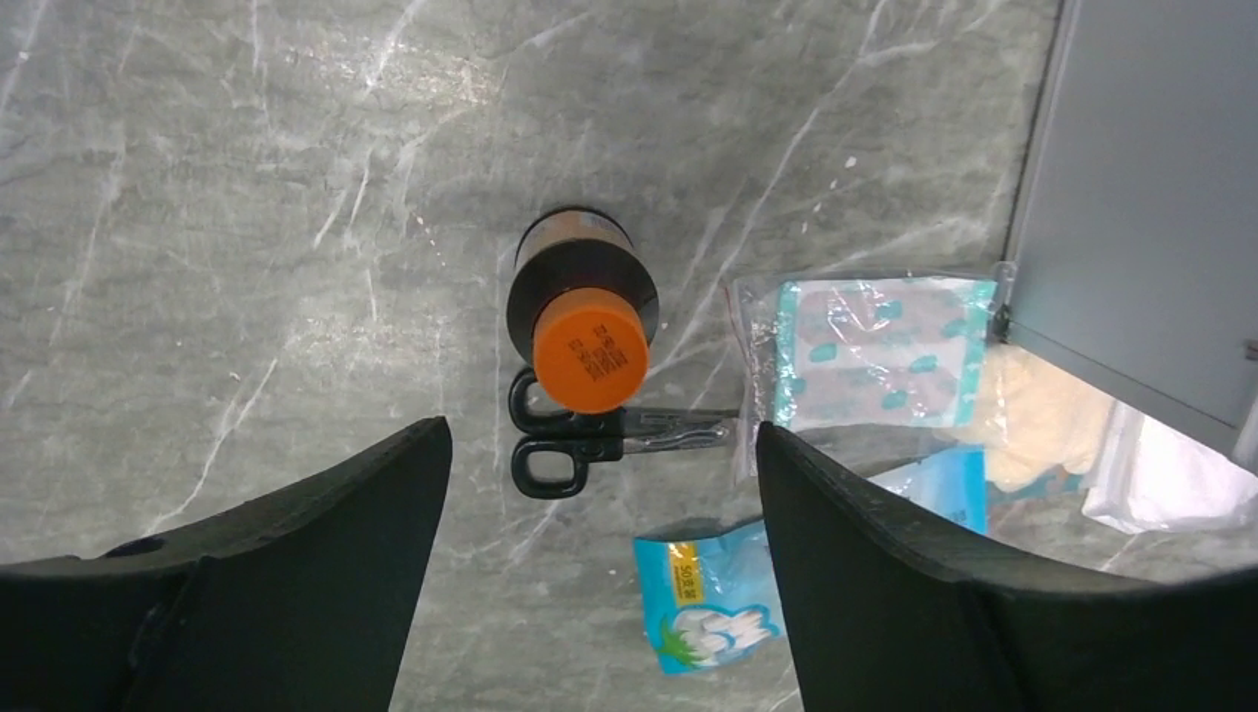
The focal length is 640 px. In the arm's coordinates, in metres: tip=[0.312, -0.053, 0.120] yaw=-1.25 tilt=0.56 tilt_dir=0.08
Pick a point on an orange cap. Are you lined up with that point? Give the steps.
Orange cap: at (591, 356)
Spot straight below the gripper: (595, 411)
Error right in the picture ≈ -0.001 m
Error up in the picture ≈ 0.014 m
Picture right, in the arm's axes = (cos(yaw), sin(yaw)) = (cos(-1.25), sin(-1.25)) = (0.315, -0.949)
Picture up, in the arm's axes = (-sin(yaw), cos(yaw)) = (0.949, 0.315)
Move = error right × picture right + error up × picture up = -0.001 × (0.315, -0.949) + 0.014 × (0.949, 0.315) = (0.013, 0.005) m
Target = tip + move = (0.312, -0.053) + (0.013, 0.005) = (0.325, -0.048) m
Distance to move = √(0.013² + 0.005²) = 0.014 m
Lined up (within 0.02 m)? 0.014 < 0.02, so yes
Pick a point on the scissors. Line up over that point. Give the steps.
Scissors: at (595, 438)
Spot straight below the gripper: (595, 411)
Error right in the picture ≈ 0.009 m
Error up in the picture ≈ -0.057 m
Picture right, in the arm's axes = (cos(yaw), sin(yaw)) = (cos(-1.25), sin(-1.25)) = (0.315, -0.949)
Picture up, in the arm's axes = (-sin(yaw), cos(yaw)) = (0.949, 0.315)
Move = error right × picture right + error up × picture up = 0.009 × (0.315, -0.949) + (-0.057) × (0.949, 0.315) = (-0.051, -0.026) m
Target = tip + move = (0.312, -0.053) + (-0.051, -0.026) = (0.261, -0.079) m
Distance to move = √((-0.051)² + (-0.026)²) = 0.057 m
Lined up before the move (within 0.02 m)? 0.057 ≥ 0.02, so no
